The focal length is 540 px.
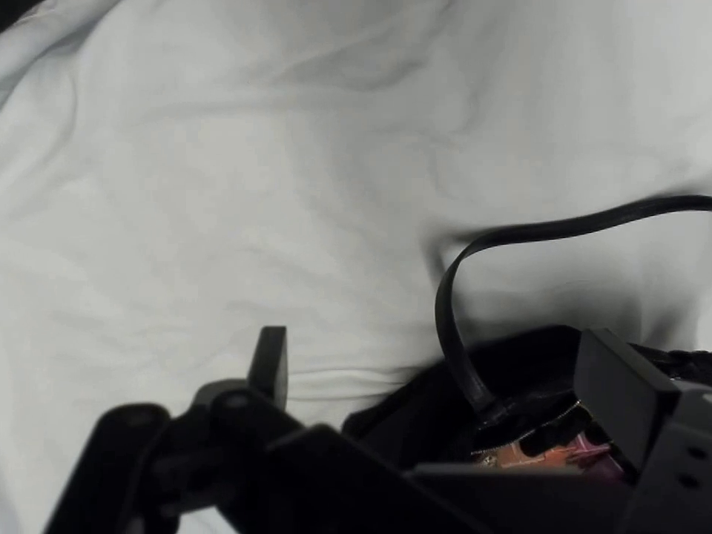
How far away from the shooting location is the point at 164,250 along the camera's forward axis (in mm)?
399

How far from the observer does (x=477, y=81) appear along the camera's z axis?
1.152 ft

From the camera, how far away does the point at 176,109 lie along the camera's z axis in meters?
0.34

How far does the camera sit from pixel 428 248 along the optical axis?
0.41m

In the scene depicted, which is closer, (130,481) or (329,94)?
(130,481)

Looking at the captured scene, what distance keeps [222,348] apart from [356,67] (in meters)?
0.25

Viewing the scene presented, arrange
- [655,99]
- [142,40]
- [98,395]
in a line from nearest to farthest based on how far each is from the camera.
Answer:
[142,40], [655,99], [98,395]

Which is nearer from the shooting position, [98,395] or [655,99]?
[655,99]

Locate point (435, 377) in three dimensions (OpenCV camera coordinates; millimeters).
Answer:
(64, 90, 444)

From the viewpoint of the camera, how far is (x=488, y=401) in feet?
1.15

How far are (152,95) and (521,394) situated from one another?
0.31 m

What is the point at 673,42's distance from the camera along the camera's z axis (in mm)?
347

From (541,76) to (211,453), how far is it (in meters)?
0.33

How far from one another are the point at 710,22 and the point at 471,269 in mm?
214

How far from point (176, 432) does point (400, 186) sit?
30.0 centimetres

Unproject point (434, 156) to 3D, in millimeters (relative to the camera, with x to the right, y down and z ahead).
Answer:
(53, -76, 377)

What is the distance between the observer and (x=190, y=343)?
44.7 cm

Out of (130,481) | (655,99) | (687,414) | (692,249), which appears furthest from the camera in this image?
(692,249)

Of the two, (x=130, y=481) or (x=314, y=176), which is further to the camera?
(x=314, y=176)

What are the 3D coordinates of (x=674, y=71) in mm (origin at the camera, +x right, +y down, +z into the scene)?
(202, -124, 357)

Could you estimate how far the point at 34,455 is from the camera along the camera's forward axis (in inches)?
20.04

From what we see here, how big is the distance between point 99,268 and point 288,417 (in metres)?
0.35

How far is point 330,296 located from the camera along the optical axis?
17.00 inches
